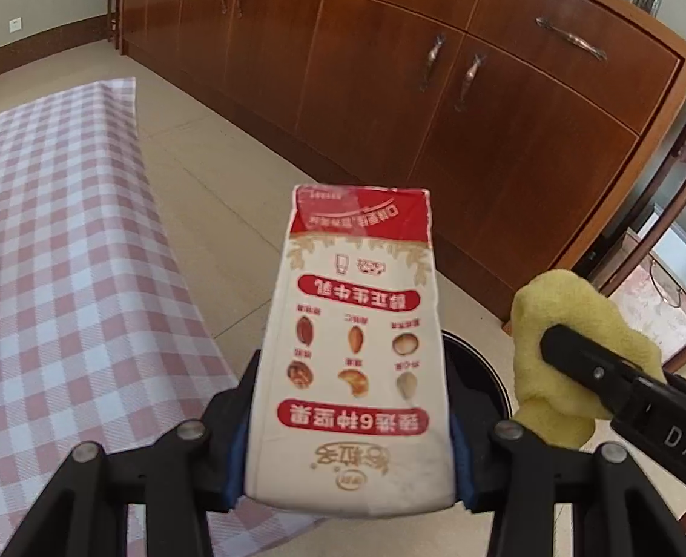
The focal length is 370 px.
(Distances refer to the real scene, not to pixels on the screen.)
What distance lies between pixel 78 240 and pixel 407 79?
0.717 metres

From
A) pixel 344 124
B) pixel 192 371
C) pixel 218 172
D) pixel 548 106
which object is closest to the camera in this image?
pixel 192 371

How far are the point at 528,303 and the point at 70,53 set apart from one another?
2.719 m

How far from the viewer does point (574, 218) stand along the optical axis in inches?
24.23

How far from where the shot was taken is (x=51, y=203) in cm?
21.9

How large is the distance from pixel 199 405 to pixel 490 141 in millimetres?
699

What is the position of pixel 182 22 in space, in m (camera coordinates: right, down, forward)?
(-0.636, -0.997, 1.092)

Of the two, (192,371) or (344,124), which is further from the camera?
(344,124)

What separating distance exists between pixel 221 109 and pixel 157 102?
32.7 centimetres

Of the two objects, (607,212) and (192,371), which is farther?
(607,212)

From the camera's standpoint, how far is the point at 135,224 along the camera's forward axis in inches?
9.38

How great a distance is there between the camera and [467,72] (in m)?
0.603

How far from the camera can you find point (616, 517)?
44mm

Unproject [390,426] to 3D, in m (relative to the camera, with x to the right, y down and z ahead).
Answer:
(0.011, 0.036, 0.084)

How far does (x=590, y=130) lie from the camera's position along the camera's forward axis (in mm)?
513

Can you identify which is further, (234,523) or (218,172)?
(218,172)

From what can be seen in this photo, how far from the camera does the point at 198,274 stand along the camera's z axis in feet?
2.526

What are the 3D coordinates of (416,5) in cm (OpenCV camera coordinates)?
(15.0, -55.3, 59.2)

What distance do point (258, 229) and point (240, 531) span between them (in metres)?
0.816

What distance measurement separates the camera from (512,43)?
0.522 metres

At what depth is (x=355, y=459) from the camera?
0.259ft

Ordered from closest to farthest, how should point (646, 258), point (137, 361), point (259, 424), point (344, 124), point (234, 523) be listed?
point (259, 424)
point (234, 523)
point (137, 361)
point (646, 258)
point (344, 124)

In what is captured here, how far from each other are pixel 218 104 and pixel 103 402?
1296 millimetres
